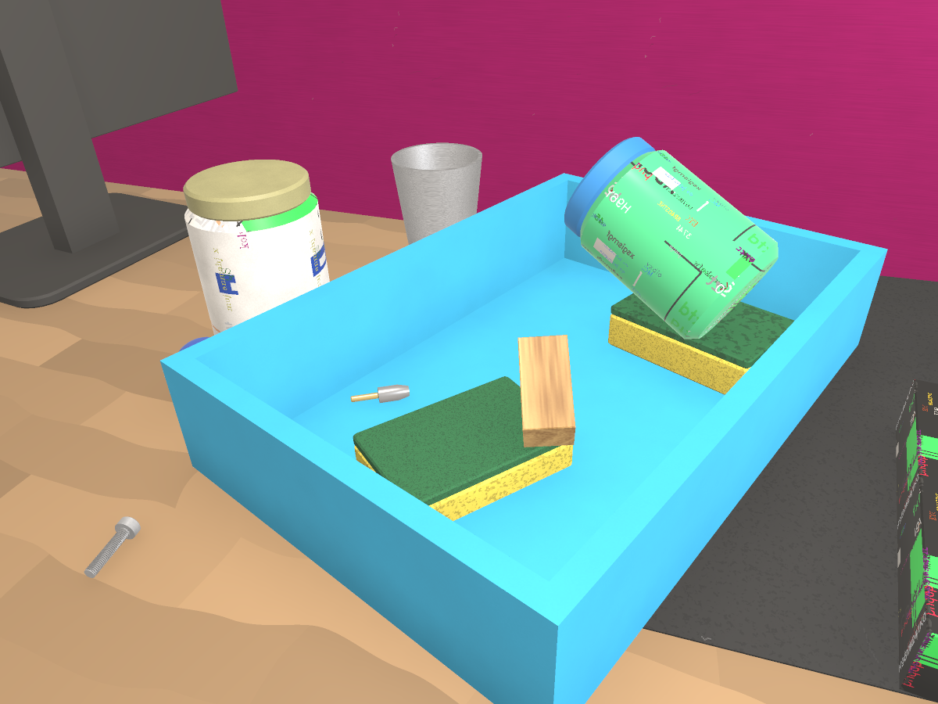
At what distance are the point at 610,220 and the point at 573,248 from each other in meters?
0.201

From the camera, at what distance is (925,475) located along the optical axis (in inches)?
13.79

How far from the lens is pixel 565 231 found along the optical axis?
0.635m

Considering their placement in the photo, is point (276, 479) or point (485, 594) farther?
point (276, 479)

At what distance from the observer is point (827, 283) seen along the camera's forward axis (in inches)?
19.77

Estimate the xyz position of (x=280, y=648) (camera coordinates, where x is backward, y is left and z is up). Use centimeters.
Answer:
(-32.3, 8.5, -13.3)

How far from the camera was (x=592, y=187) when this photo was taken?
1.447ft

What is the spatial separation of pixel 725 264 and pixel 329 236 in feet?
1.384

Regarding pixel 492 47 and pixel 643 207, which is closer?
pixel 643 207

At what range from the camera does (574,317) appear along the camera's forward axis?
55.7 cm

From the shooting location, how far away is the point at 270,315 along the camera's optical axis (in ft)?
1.397

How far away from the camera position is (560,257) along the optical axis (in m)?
0.644

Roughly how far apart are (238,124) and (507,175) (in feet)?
1.338

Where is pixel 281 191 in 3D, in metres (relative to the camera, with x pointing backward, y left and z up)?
(-0.444, 0.116, 0.099)

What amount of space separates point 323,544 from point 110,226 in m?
0.501

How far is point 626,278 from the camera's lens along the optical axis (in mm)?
451

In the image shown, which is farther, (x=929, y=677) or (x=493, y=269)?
(x=493, y=269)
